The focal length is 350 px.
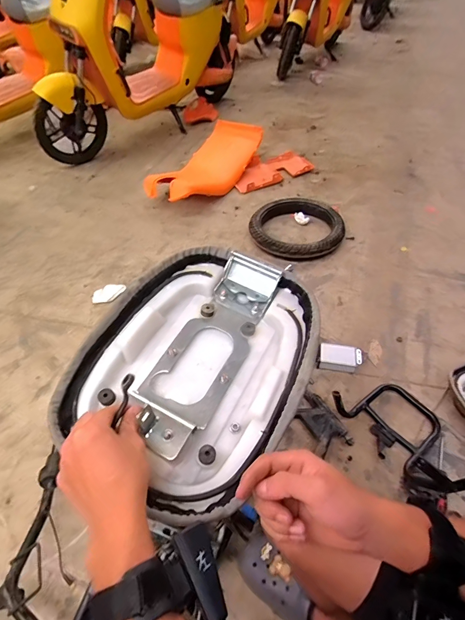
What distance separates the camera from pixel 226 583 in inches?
26.51

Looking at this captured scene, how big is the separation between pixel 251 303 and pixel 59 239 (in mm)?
1225

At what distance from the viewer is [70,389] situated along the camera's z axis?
43.2 cm

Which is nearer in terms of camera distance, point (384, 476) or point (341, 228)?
point (384, 476)

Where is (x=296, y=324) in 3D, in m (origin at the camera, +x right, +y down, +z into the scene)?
(0.089, 0.020, 0.485)

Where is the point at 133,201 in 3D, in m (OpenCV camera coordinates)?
(-0.455, -0.497, 1.599)

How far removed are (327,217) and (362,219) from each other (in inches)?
5.41

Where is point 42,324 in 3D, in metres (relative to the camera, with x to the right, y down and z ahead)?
(-0.623, 0.048, 1.142)

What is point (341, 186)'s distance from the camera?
1705 mm

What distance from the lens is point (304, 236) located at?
4.630 feet

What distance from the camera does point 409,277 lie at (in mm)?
1214

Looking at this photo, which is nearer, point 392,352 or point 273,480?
point 273,480

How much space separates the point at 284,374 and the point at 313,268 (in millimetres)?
877

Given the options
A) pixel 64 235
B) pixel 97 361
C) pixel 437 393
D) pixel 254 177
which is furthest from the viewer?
pixel 254 177

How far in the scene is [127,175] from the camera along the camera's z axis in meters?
1.779

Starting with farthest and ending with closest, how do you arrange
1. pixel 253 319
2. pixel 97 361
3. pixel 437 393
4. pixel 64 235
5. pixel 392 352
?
pixel 64 235 → pixel 392 352 → pixel 437 393 → pixel 253 319 → pixel 97 361

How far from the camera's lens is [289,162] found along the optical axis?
5.814 feet

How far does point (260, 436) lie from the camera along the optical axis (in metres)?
0.401

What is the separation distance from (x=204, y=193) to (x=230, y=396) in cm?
129.1

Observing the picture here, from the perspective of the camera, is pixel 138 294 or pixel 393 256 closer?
pixel 138 294

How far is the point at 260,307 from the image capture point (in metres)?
0.524

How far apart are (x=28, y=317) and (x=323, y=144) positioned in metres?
1.803

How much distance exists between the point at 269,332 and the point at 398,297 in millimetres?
838
